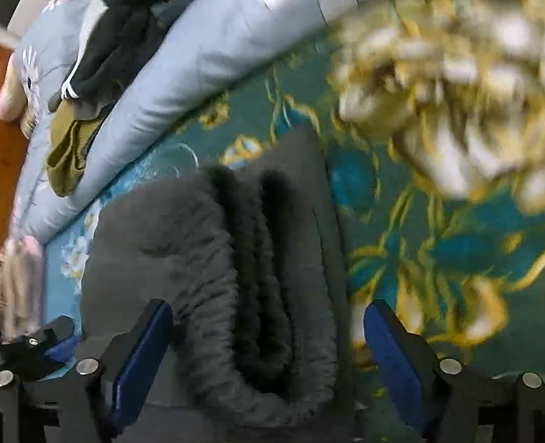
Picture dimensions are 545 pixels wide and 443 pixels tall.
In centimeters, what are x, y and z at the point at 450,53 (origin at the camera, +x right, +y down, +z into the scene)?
(12.0, -11.2, 16.2)

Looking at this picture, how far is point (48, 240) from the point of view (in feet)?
1.899

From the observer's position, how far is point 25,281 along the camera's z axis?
509mm

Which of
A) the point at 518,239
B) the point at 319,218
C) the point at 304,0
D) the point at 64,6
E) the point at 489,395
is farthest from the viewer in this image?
the point at 64,6

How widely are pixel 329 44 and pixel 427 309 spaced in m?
0.214

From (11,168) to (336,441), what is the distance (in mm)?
1503

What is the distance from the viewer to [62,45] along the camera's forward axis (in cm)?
68.5

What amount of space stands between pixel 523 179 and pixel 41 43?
119.2cm

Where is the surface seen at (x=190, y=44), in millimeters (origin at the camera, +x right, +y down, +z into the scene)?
(-85, -187, 284)

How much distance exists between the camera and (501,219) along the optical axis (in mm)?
126

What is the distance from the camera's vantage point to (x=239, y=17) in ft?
0.819

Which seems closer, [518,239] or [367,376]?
[518,239]

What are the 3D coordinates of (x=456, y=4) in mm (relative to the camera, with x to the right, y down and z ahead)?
(142, -167, 165)

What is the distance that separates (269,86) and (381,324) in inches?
9.03

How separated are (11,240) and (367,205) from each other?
74.6 cm

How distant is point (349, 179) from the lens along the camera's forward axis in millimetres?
186

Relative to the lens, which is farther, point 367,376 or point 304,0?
point 304,0

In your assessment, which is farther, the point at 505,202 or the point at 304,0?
the point at 304,0

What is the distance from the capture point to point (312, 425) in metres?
0.137

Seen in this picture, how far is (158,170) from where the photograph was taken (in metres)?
0.338

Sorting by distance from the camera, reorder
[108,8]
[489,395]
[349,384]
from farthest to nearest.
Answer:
[108,8] > [349,384] > [489,395]

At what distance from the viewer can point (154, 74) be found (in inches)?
12.60

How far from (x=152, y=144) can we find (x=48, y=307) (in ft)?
1.508
